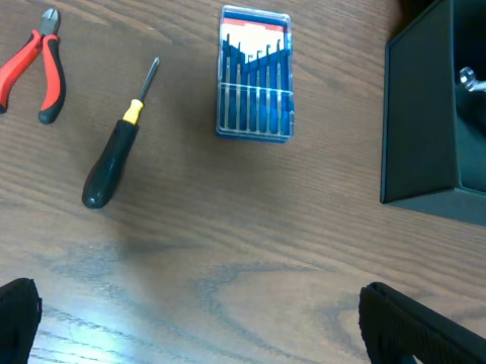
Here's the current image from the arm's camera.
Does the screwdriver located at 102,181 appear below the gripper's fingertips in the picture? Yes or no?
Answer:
No.
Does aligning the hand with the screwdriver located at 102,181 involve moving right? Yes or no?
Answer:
No.
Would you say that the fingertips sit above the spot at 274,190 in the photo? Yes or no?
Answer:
No.
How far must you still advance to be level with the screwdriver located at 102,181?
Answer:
The screwdriver located at 102,181: 6.4 inches.
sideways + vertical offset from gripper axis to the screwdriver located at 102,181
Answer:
It's 3.1 inches left and 1.6 inches down in the gripper's frame.
